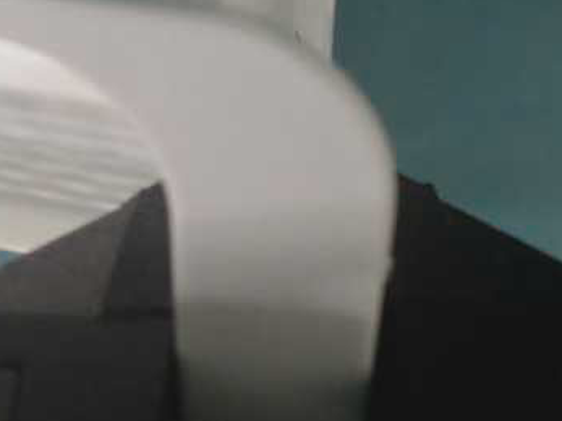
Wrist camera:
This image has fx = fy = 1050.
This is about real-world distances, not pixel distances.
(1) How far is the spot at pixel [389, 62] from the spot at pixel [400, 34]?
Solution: 0.6cm
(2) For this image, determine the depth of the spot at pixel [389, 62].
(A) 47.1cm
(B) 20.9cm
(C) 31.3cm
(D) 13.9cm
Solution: B
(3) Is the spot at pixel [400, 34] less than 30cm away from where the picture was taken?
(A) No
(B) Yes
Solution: B
